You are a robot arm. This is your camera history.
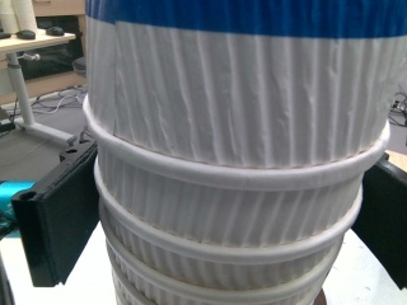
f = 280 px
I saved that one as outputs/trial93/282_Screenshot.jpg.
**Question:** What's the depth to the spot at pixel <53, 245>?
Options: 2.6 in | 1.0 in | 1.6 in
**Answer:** 2.6 in

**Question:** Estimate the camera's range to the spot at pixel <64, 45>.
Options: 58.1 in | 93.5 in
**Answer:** 93.5 in

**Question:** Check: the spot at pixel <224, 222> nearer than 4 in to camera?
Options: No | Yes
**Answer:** Yes

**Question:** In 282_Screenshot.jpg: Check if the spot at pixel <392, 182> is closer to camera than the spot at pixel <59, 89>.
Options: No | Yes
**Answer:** Yes

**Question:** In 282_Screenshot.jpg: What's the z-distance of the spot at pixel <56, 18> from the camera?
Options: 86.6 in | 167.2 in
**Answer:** 86.6 in

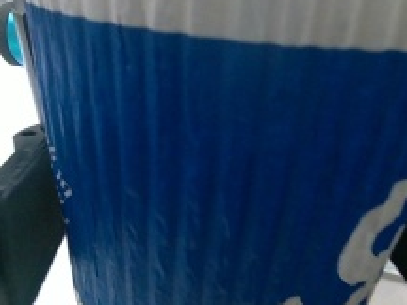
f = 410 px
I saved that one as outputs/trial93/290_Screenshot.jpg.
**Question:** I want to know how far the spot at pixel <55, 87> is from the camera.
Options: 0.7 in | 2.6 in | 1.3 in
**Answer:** 2.6 in

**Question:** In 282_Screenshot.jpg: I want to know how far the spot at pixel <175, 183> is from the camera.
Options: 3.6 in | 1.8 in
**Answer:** 1.8 in

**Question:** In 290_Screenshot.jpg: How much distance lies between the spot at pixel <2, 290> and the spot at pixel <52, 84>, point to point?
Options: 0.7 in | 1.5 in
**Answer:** 1.5 in

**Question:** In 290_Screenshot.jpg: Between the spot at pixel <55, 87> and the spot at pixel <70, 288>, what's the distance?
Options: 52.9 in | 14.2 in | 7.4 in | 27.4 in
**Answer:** 7.4 in

